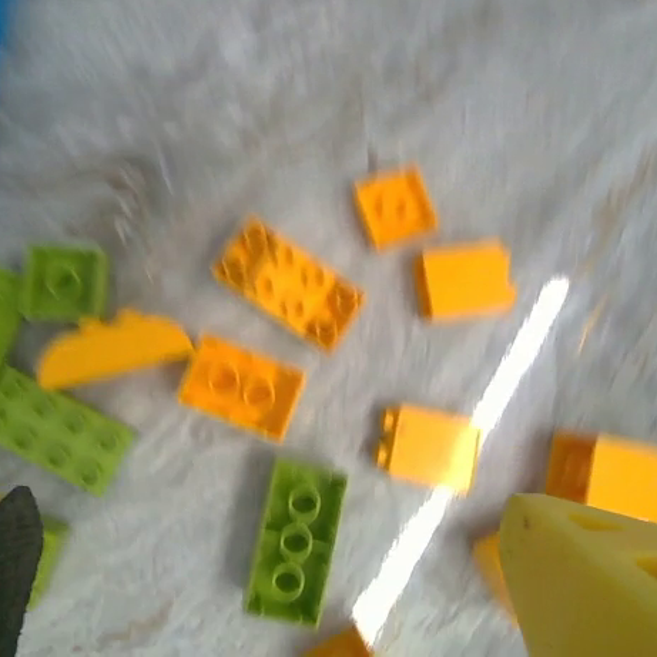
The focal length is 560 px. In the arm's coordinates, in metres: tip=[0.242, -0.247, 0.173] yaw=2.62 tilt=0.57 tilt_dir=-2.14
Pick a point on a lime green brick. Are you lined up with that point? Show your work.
Lime green brick: at (294, 542)
Going straight down, the gripper lands at: (252, 438)
Gap right in the image: about 0.018 m
Gap up in the image: about -0.041 m
Image right, in the arm's axes = (cos(yaw), sin(yaw)) = (cos(2.62), sin(2.62)) = (-0.867, 0.498)
Image up, in the arm's axes = (-sin(yaw), cos(yaw)) = (-0.498, -0.867)
Move = gap right * image right + gap up * image up = 0.018 * (-0.867, 0.498) + (-0.041) * (-0.498, -0.867) = (0.005, 0.045) m
New position = tip + move = (0.242, -0.247) + (0.005, 0.045) = (0.247, -0.202) m
Length of the move = sqrt(0.005^2 + 0.045^2) = 0.045 m
Lined up (within 0.02 m)? 0.045 >= 0.02, so no
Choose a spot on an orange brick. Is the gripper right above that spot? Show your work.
Orange brick: at (242, 386)
Going straight down, the gripper lands at: (252, 438)
Gap right in the image: about -0.005 m
Gap up in the image: about 0.024 m
Image right, in the arm's axes = (cos(yaw), sin(yaw)) = (cos(2.62), sin(2.62)) = (-0.867, 0.498)
Image up, in the arm's axes = (-sin(yaw), cos(yaw)) = (-0.498, -0.867)
Move = gap right * image right + gap up * image up = -0.005 * (-0.867, 0.498) + 0.024 * (-0.498, -0.867) = (-0.008, -0.023) m
New position = tip + move = (0.242, -0.247) + (-0.008, -0.023) = (0.234, -0.270) m
Length of the move = sqrt((-0.008)^2 + (-0.023)^2) = 0.024 m
Lined up (within 0.02 m)? 0.024 >= 0.02, so no
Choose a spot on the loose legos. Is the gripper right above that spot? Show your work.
Loose legos: at (287, 284)
Going straight down, the gripper lands at: (252, 438)
Gap right in the image: about 0.015 m
Gap up in the image: about 0.069 m
Image right, in the arm's axes = (cos(yaw), sin(yaw)) = (cos(2.62), sin(2.62)) = (-0.867, 0.498)
Image up, in the arm's axes = (-sin(yaw), cos(yaw)) = (-0.498, -0.867)
Move = gap right * image right + gap up * image up = 0.015 * (-0.867, 0.498) + 0.069 * (-0.498, -0.867) = (-0.047, -0.052) m
New position = tip + move = (0.242, -0.247) + (-0.047, -0.052) = (0.195, -0.299) m
Length of the move = sqrt((-0.047)^2 + (-0.052)^2) = 0.070 m
Lined up (within 0.02 m)? 0.070 >= 0.02, so no
